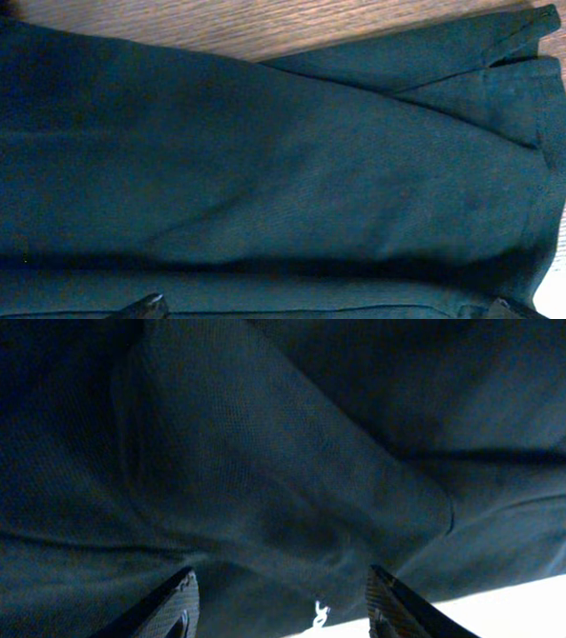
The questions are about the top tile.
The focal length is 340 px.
What lateral offset separates the folded hem seen at (x=311, y=296) from the gripper's fingertips? Measure in inches. Return JSON. Use signs: + is right. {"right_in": -0.4}
would 1.4in of forward travel leave the gripper short of the folded hem seen at (x=311, y=296)
Return JSON. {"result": true}
